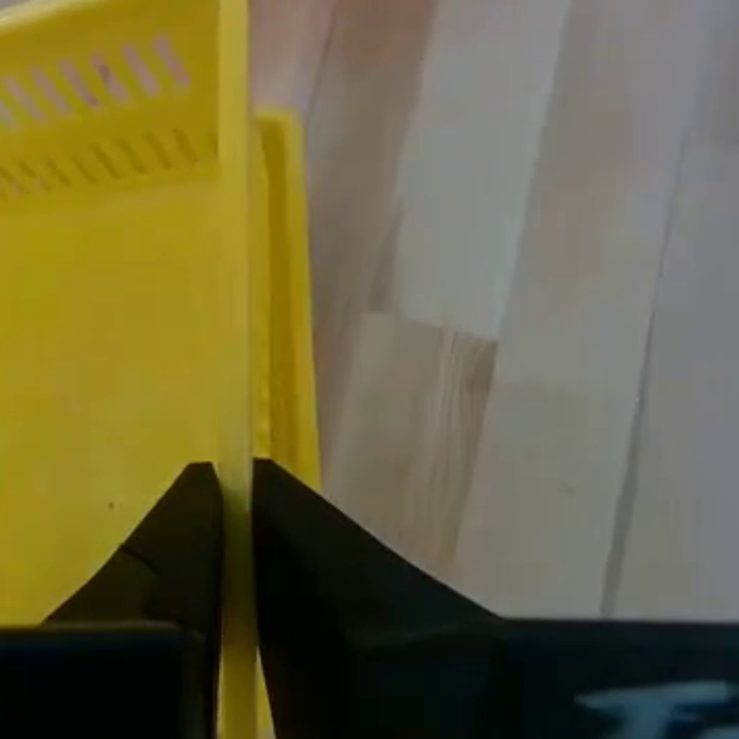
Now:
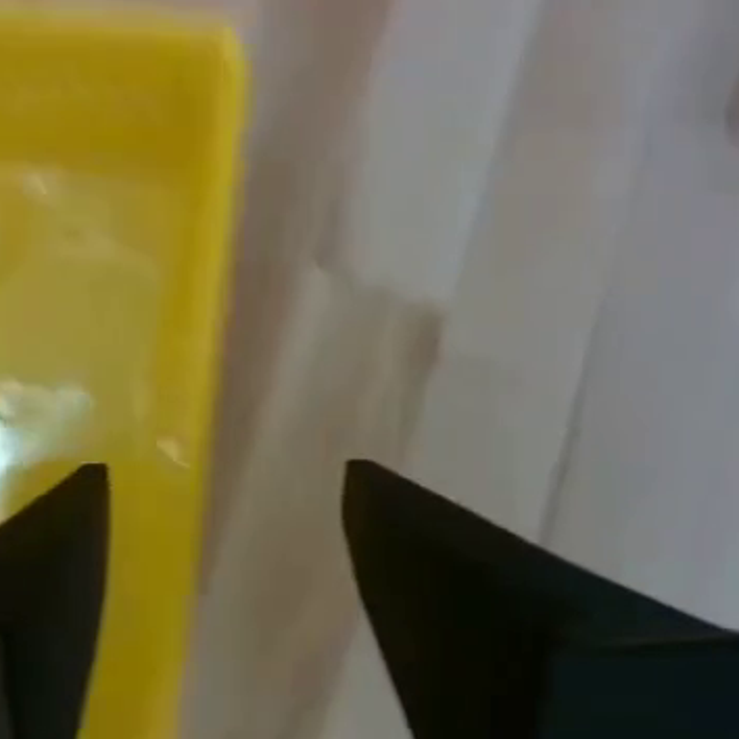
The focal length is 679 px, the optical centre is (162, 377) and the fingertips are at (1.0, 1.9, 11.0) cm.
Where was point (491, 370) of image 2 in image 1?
[548, 389]
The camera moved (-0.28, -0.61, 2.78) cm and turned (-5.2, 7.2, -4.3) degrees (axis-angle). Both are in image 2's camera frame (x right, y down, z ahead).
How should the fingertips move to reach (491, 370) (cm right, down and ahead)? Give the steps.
In image 1: (548, 389)
Lens distortion: small
Without the rotation = (548, 389) rotated by (5.2, -7.2, 4.3) degrees = (443, 353)
Disparity in x = 443 − 491 = -48 px
Pixels from centre = 443 − 162 = 281 px
Depth = (focal length × move right − pixels from centre × move ahead) / disparity = (679 × (-0.28) − 281 × 2.78) / (-48) = (-190.12 − 781.18) / (-48) = -971.3 / (-48) = 20.2 cm
Right of the camera = (x − centre x) × depth / focal length = (491 − 162) × 20.2 / 679 = 9.8 cm
Down from the camera = (y − centre y) × depth / focal length = (370 − 377) × 20.2 / 679 = -0.2 cm
Offset = (right, down, depth) − fingertips = (9.8, -0.2, 20.2) − (1.0, 1.9, 11.0) = (8.8, -2.1, 9.2) cm
Between the fingers? no
